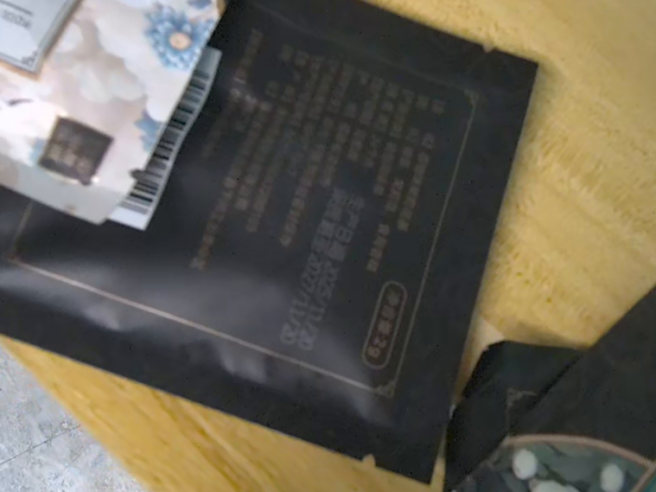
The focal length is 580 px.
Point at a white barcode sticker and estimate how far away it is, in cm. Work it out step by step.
Location: (142, 201)
Endpoints: (126, 225), (221, 55)
Size in pixels = sqrt((221 - 126)**2 + (225 - 55)**2) = 195 px
Real size ~ 3.5 cm
Distance from the camera = focal length * real size / size in pixels = 580 * 3.5 / 195 = 10.4 cm
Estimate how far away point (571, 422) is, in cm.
10.6
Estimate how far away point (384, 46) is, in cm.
11.7
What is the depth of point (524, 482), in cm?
10.2
